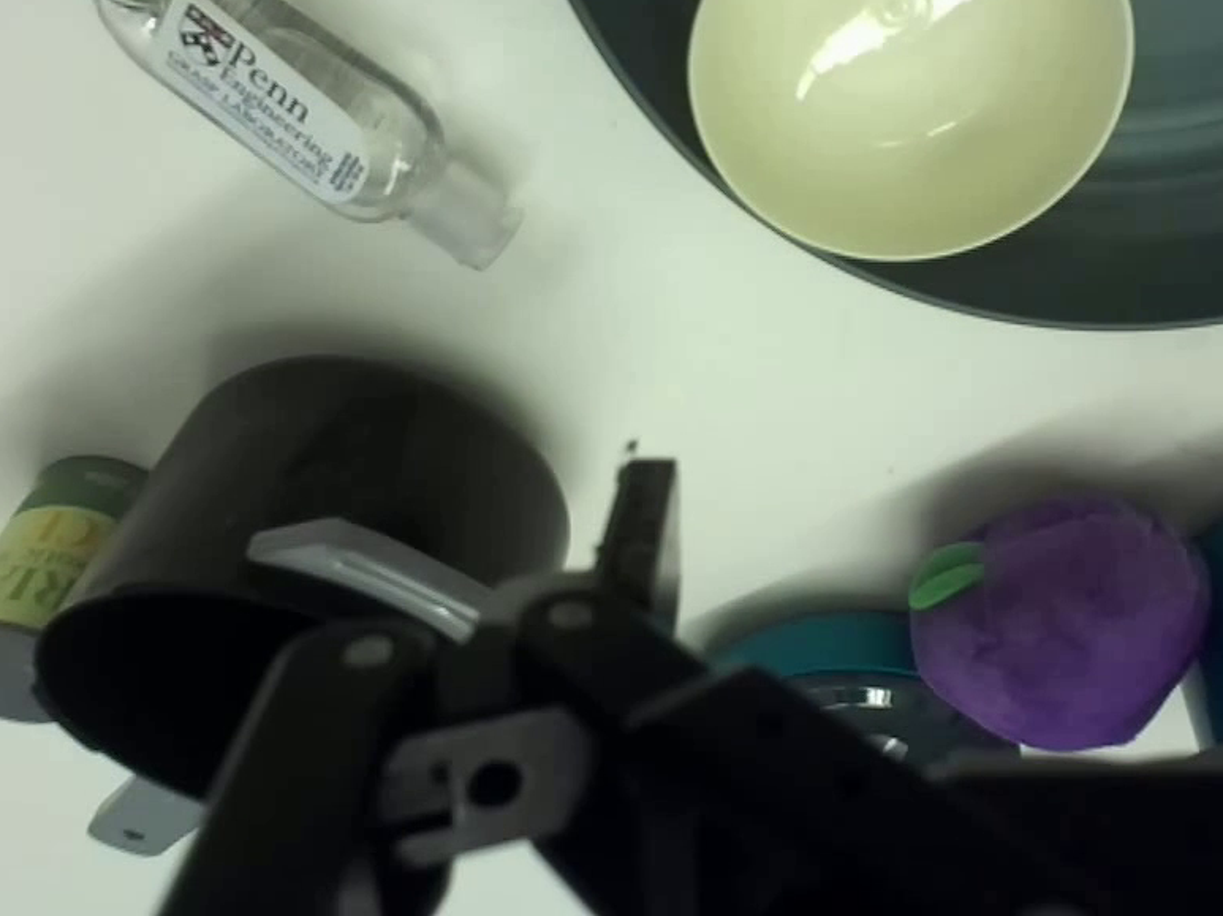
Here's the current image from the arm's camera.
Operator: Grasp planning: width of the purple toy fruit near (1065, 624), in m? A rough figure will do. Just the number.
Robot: 0.07
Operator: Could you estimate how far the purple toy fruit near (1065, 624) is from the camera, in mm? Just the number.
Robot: 328
